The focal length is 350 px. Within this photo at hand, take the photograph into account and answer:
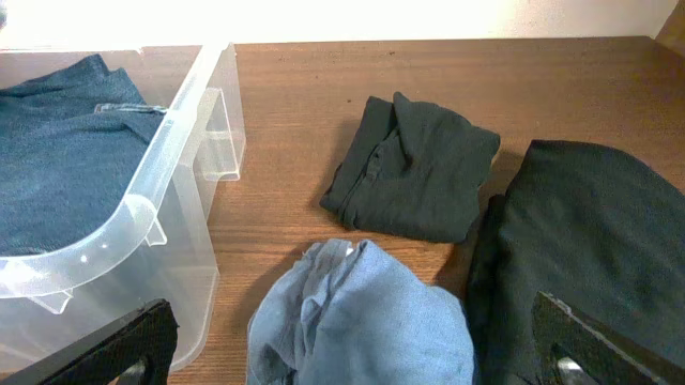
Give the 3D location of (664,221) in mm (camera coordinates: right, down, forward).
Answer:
(213, 20, 226)

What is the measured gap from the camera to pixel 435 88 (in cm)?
46.5

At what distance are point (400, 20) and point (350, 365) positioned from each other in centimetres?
55.0

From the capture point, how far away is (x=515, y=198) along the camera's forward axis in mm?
268

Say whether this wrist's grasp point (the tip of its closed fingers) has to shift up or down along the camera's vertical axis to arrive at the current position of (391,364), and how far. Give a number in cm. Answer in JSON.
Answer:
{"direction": "down", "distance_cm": 4.4}

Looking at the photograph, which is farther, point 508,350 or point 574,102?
point 574,102

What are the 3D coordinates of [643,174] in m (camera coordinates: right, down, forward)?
(0.218, -0.012, 0.247)

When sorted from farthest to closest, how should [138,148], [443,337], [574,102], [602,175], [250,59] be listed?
[250,59]
[574,102]
[138,148]
[602,175]
[443,337]

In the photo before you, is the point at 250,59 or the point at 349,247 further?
the point at 250,59

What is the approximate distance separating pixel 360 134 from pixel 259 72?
0.842 feet

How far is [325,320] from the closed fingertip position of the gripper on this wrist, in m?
0.086

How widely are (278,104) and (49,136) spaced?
0.810 feet

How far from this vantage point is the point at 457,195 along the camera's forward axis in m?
0.278

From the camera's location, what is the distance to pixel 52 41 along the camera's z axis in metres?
0.553

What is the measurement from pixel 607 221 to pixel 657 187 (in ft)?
0.154

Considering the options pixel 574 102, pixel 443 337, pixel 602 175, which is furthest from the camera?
pixel 574 102

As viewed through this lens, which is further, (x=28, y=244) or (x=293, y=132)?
(x=293, y=132)

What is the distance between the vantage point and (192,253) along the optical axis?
8.93 inches

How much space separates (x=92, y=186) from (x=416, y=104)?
312 mm

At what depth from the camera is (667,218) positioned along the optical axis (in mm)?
227

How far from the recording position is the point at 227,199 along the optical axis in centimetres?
31.8

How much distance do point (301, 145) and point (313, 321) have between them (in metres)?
0.225

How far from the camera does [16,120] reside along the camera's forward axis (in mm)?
386

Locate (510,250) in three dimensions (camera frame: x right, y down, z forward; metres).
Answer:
(0.115, 0.040, 0.233)

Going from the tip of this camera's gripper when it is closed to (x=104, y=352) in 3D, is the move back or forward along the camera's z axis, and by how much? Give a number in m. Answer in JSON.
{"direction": "back", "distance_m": 0.029}

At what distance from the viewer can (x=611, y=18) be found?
0.580m

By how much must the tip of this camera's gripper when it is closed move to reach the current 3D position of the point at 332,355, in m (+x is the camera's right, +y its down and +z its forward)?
(-0.003, 0.045, 0.073)
